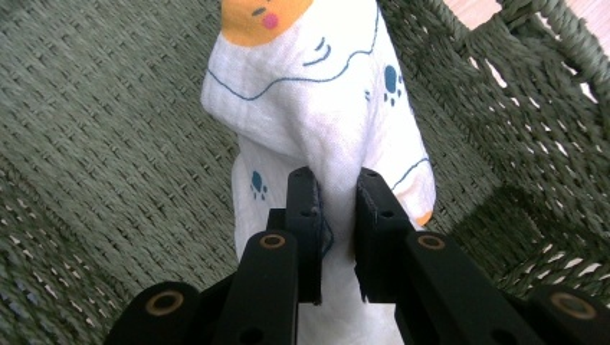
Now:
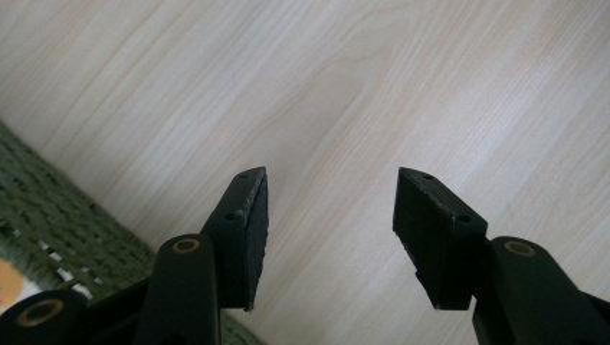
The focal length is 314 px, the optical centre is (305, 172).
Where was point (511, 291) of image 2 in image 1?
on the gripper
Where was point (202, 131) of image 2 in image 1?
out of view
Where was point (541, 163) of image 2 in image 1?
out of view
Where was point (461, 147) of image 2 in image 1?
out of view
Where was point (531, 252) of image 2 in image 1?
on the gripper
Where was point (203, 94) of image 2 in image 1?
out of view
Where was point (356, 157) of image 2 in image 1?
out of view
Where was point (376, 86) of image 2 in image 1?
out of view
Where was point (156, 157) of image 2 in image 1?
out of view
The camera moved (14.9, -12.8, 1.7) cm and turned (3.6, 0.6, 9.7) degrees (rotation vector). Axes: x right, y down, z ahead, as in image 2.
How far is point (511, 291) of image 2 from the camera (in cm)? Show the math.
In image 1: it moves with the camera, so can't triangulate
Depth ≈ 5.6 cm
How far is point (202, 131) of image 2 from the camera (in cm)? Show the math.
In image 1: out of view, so can't triangulate
Depth ≈ 20.1 cm
